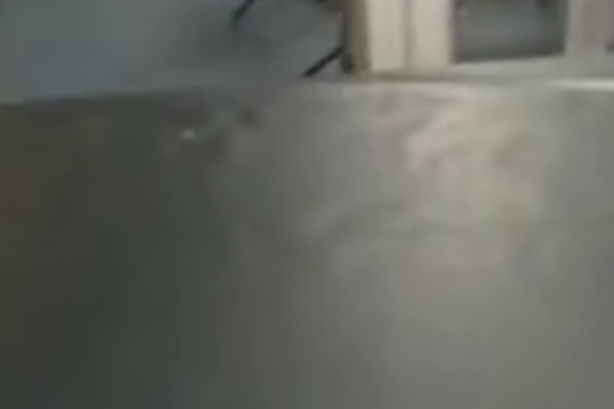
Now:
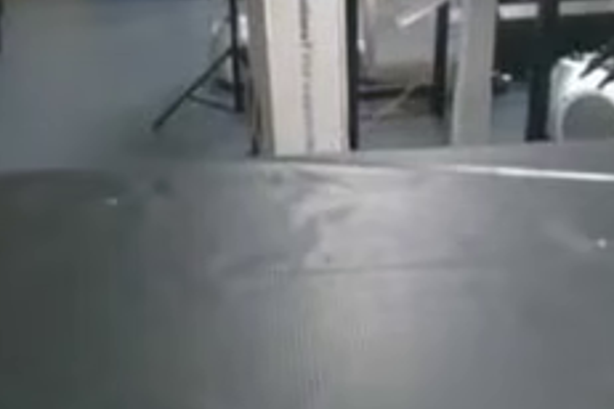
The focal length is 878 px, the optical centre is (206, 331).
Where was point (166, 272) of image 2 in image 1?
[256, 230]
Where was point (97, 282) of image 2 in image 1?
[172, 244]
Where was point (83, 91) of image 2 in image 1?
out of view
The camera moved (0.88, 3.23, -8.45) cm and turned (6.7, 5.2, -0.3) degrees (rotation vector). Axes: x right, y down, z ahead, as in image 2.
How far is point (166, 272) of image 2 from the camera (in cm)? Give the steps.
Match in image 1: (256, 230)
Lens distortion: small
With the camera's turn undone = (256, 230) rotated by (-6.7, -5.2, 0.3) degrees = (176, 333)
Disparity in y = 333 − 272 = 61 px
Pixels from centre = 333 − 331 = 2 px
Depth = (focal length × move down − pixels from centre × move ahead) / disparity = (878 × 3.23 − 2 × (-8.45)) / 61 = (2835.94 − (-16.9)) / 61 = 2852.84 / 61 = 46.8 cm
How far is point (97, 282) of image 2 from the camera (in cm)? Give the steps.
Match in image 1: (172, 244)
Lens distortion: small
With the camera's turn undone = (172, 244) rotated by (-6.7, -5.2, 0.3) degrees = (92, 346)
Disparity in y = 346 − 282 = 64 px
Pixels from centre = 346 − 331 = 15 px
Depth = (focal length × move down − pixels from centre × move ahead) / disparity = (878 × 3.23 − 15 × (-8.45)) / 64 = (2835.94 − (-126.75)) / 64 = 2962.69 / 64 = 46.3 cm
